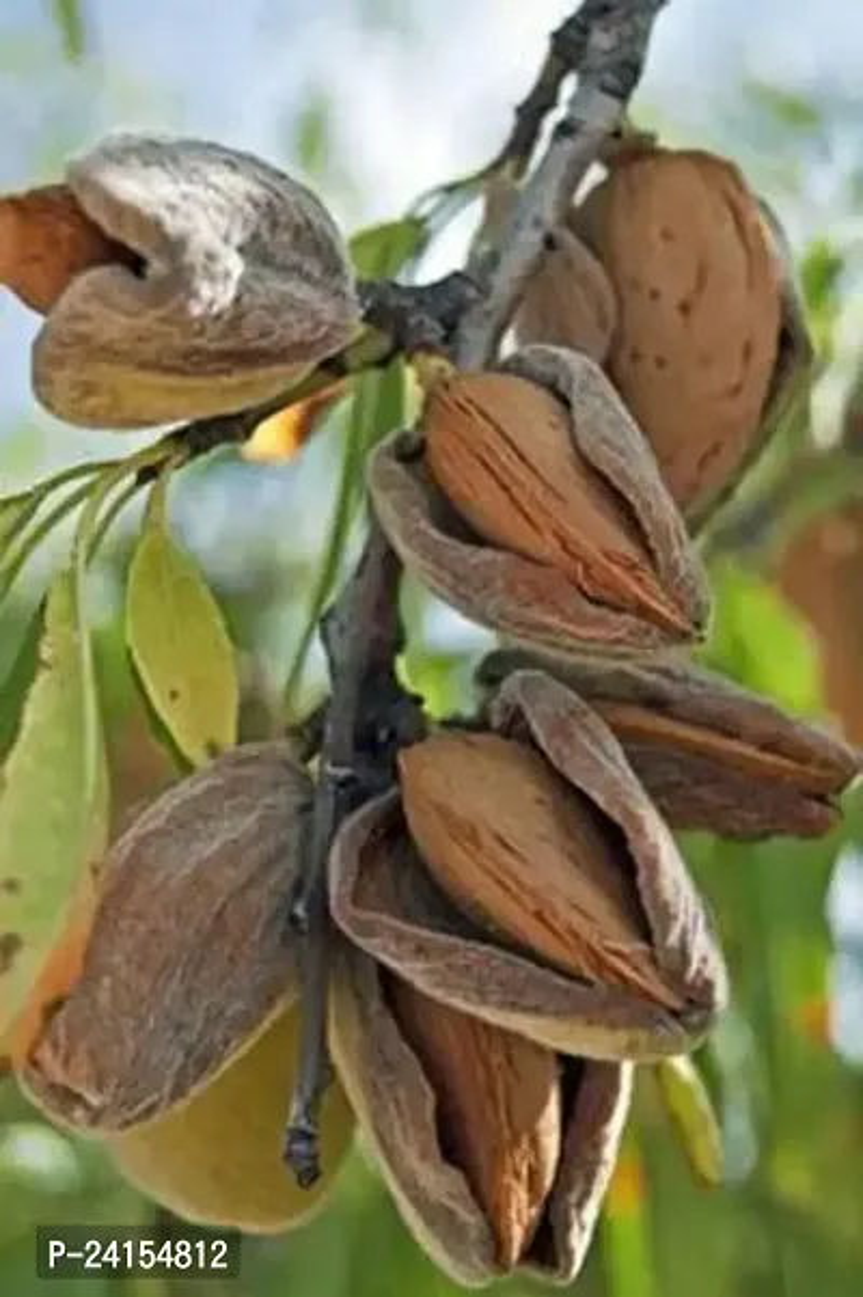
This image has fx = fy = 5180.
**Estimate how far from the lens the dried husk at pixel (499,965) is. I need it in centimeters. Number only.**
46

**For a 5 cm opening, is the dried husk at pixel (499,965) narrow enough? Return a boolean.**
True

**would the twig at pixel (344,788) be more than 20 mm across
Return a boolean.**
False

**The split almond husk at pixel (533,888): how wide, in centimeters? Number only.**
3

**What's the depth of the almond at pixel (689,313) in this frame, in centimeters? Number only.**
55

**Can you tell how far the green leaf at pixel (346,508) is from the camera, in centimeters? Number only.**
56

